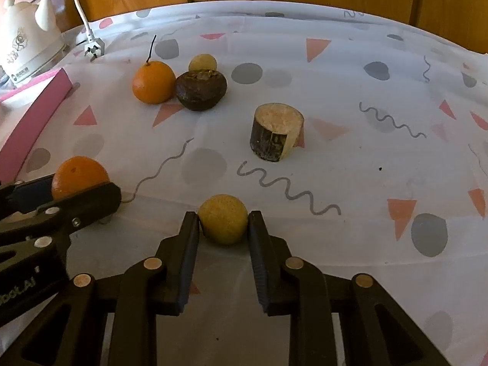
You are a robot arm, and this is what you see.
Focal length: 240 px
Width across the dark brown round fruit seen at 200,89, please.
41 mm
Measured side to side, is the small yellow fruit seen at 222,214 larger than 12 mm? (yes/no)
yes
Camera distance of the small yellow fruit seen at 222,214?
110 mm
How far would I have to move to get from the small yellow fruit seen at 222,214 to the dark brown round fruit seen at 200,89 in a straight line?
106 mm
